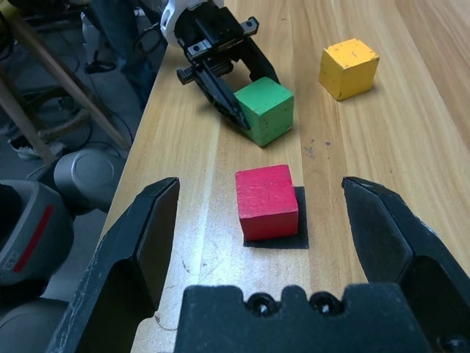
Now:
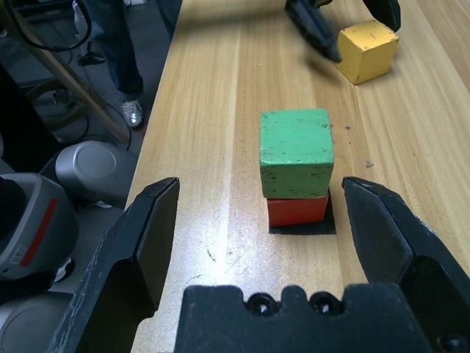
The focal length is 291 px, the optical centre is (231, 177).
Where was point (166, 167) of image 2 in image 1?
[149, 177]
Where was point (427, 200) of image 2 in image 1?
hidden
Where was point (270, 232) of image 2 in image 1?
[244, 244]
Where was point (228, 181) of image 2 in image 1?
[207, 193]
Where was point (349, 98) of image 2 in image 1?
[331, 114]
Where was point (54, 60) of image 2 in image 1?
[59, 68]
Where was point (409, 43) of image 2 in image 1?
[393, 60]
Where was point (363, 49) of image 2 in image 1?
[344, 67]
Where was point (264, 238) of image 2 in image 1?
[238, 251]
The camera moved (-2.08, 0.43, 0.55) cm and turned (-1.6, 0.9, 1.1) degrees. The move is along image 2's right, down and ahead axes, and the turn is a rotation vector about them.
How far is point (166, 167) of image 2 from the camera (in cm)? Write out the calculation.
Match in image 1: (149, 177)
Lens distortion: small
Corrected for the turn = (149, 177) rotated by (1.6, -0.9, -1.1) degrees = (144, 170)
Disparity in x = 144 − 166 = -22 px
Pixels from centre = 144 − 231 = -87 px
Depth = (focal length × move right − pixels from centre × move ahead) / disparity = (291 × (-2.08) − (-87) × 0.55) / (-22) = (-605.28 − (-47.85)) / (-22) = -557.43 / (-22) = 25.3 cm
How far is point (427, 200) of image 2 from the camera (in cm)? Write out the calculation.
Match in image 1: hidden, so can't triangulate
Depth ≈ 20.5 cm
